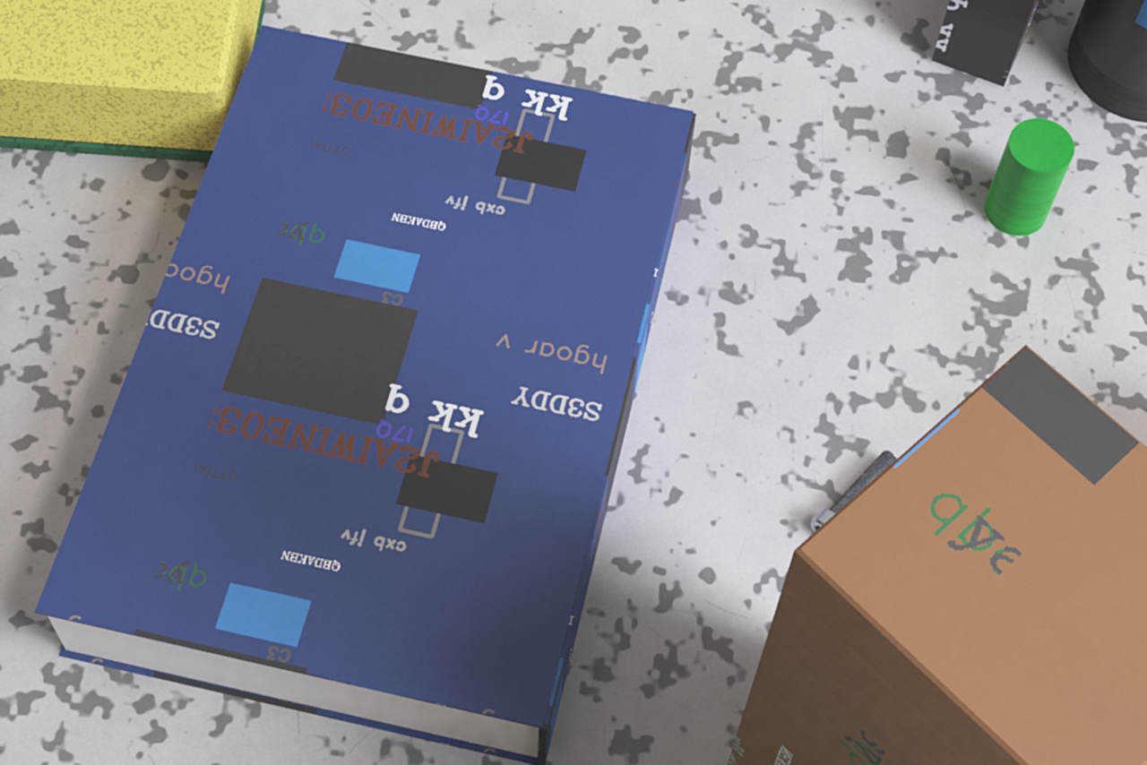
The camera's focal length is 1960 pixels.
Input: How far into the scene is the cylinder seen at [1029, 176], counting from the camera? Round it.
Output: The depth of the cylinder seen at [1029, 176] is 61 cm.
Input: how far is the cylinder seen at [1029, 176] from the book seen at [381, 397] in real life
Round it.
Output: A straight line from the book seen at [381, 397] to the cylinder seen at [1029, 176] would be 21 cm long.
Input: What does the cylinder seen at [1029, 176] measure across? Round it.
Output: The cylinder seen at [1029, 176] is roughly 2 cm across.
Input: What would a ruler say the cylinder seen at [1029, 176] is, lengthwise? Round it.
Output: End to end, the cylinder seen at [1029, 176] spans about 4 cm.
